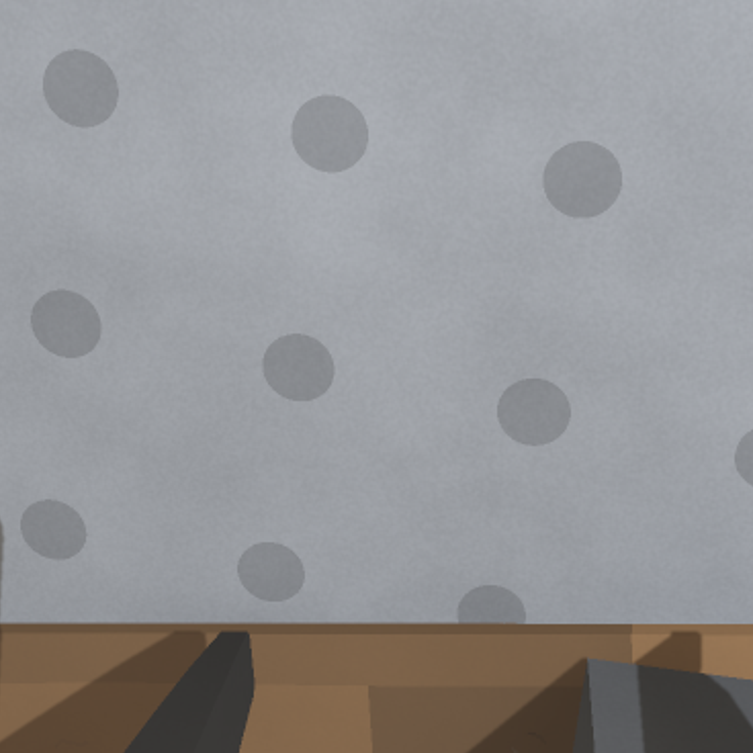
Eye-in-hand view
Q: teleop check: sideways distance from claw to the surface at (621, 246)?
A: Close to 1.7 centimeters to the right.
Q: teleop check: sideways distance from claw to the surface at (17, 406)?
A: Close to 8.0 centimeters to the left.
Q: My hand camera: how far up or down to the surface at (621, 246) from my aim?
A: About 6.0 centimeters up.
